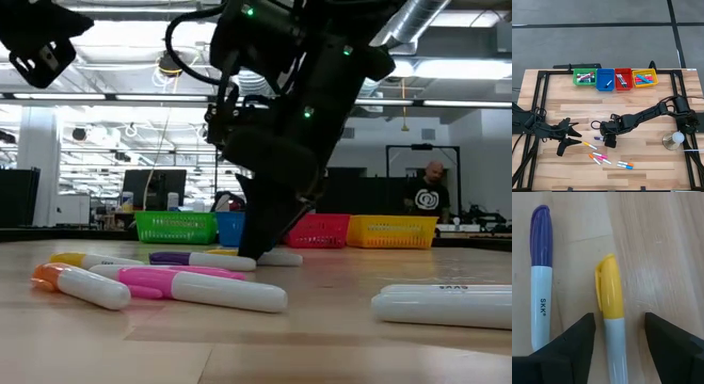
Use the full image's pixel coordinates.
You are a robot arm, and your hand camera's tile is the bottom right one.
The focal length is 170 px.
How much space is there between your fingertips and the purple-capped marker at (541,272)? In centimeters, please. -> The purple-capped marker at (541,272) is 5.5 cm away.
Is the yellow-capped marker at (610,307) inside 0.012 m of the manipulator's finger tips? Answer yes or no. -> no
